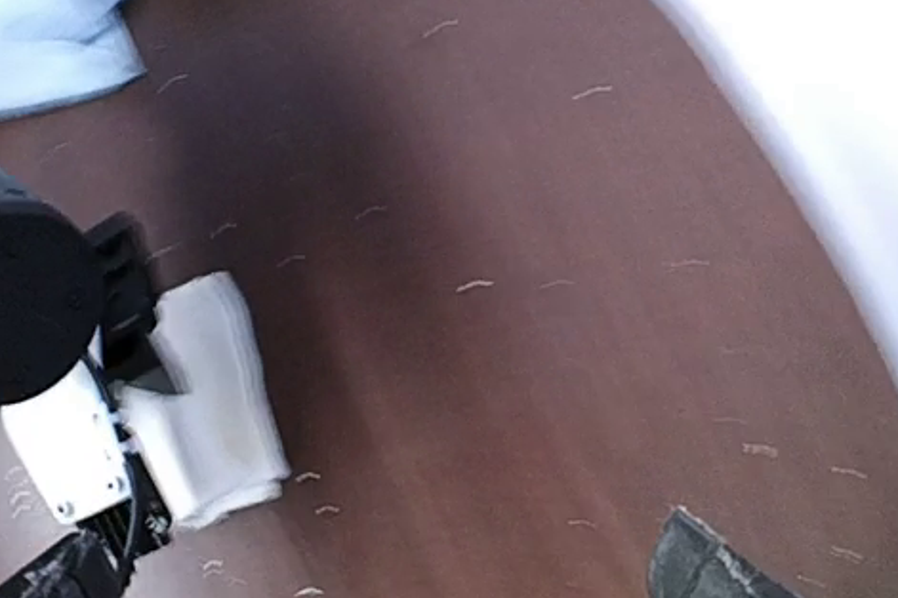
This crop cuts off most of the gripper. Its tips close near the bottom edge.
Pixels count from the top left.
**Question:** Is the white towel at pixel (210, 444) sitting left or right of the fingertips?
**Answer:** left

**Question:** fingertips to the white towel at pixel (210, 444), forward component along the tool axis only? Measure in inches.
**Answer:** 8.2

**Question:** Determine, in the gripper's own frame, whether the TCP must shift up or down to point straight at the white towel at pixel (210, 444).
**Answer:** down

